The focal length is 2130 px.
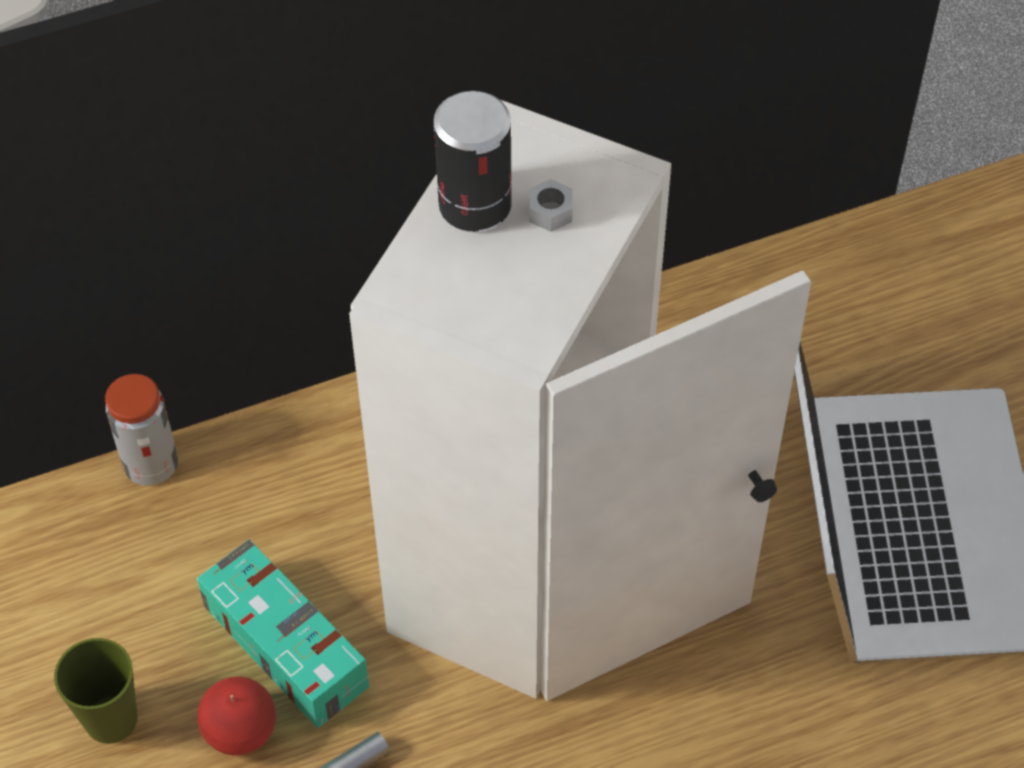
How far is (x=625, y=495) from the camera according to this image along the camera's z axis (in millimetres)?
2021

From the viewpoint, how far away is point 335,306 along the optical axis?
2888 millimetres

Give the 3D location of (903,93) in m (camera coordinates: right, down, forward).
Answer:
(0.551, -0.409, 3.000)

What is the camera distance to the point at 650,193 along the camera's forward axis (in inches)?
75.92

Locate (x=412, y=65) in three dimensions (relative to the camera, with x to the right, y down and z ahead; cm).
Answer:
(-12.0, -38.3, 255.8)

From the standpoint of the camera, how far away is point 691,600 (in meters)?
2.292

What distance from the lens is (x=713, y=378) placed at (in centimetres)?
192.5

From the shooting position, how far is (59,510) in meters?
2.451

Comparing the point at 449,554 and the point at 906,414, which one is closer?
the point at 449,554

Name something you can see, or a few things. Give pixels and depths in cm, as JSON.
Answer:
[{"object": "jar", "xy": [141, 429], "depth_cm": 236.5}, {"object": "can", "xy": [473, 161], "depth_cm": 181.7}]

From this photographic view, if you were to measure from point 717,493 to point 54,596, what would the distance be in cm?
77.9

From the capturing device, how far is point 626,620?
2.249 metres

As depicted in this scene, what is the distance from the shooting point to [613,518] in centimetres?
204.6

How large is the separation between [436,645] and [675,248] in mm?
959

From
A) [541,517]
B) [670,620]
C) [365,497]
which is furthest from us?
[365,497]

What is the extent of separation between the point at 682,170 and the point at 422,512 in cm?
100.4

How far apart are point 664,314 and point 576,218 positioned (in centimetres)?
70.2

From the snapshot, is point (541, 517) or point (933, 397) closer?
point (541, 517)
